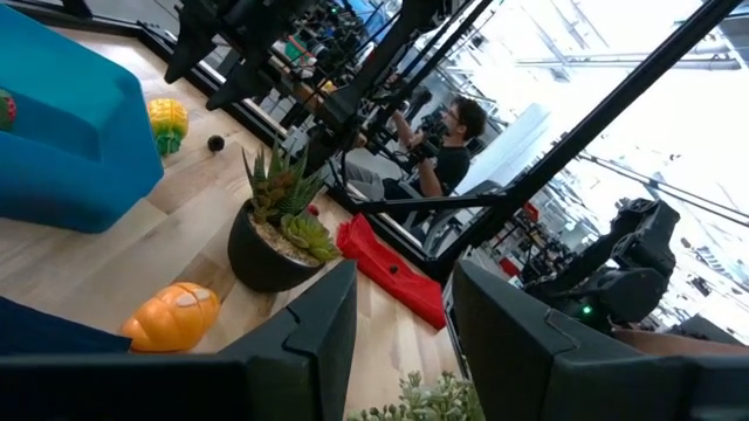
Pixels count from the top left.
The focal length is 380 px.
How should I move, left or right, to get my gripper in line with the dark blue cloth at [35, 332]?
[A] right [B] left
B
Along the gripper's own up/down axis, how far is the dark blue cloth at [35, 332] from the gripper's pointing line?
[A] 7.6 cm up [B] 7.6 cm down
B
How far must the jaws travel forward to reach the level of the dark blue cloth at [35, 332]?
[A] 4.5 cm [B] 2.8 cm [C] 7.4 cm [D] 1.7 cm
C
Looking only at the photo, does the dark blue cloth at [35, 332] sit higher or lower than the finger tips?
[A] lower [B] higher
A
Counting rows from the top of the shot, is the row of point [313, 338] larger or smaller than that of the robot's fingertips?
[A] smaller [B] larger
B
